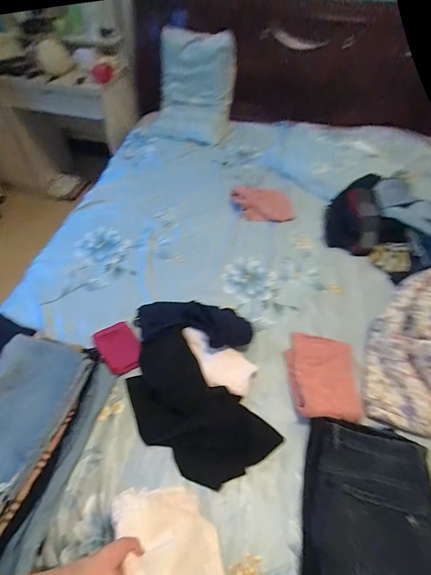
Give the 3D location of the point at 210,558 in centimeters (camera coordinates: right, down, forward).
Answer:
(-0.9, 53.7, 61.5)

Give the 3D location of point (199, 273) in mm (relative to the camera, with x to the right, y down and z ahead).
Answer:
(-58, -51, 1122)

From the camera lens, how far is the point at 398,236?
119.4cm

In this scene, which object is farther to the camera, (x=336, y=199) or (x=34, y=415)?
(x=336, y=199)

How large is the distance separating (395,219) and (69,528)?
1.397 meters

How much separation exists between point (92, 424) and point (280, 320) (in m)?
0.624

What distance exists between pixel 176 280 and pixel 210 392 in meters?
0.415

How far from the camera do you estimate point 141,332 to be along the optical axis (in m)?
0.952

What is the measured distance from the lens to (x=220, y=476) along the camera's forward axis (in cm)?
73.9

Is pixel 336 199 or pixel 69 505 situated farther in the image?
pixel 336 199

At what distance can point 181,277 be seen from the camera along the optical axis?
1.109 m

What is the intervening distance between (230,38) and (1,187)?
1493mm

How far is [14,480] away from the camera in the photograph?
59.9cm

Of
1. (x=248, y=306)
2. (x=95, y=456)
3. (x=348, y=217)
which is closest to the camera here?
(x=95, y=456)

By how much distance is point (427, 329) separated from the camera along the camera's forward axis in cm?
85.2

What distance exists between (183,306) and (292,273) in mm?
432

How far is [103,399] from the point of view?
821 mm

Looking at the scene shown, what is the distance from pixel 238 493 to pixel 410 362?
58.0cm

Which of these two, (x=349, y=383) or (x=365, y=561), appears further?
(x=349, y=383)

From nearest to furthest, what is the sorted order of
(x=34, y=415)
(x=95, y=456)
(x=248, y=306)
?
1. (x=34, y=415)
2. (x=95, y=456)
3. (x=248, y=306)

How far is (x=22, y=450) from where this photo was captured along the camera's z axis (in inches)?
24.81

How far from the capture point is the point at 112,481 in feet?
2.360

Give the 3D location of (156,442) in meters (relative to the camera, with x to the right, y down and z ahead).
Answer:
(-0.148, 0.391, 0.782)
